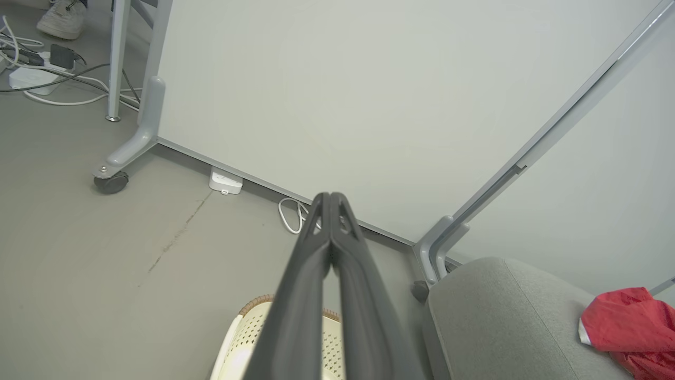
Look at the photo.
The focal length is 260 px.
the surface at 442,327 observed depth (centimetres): 61
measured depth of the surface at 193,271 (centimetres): 57
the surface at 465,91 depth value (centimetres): 66
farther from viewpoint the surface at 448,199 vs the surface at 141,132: surface at 448,199
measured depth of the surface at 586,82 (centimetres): 65
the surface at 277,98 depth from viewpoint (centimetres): 67
